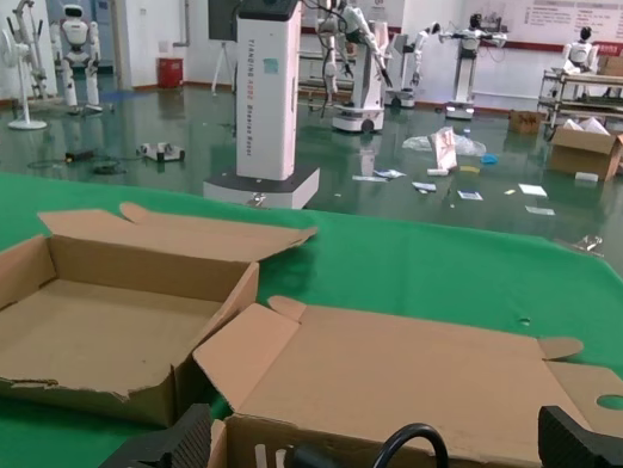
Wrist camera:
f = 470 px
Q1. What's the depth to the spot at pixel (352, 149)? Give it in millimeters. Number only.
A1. 4608

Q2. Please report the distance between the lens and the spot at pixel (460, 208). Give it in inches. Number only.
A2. 127.2

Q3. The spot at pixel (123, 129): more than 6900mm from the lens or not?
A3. No

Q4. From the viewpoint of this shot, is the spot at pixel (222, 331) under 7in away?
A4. No

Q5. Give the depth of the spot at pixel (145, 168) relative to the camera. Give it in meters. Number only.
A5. 3.780

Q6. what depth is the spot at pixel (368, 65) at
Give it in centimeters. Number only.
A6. 502.8

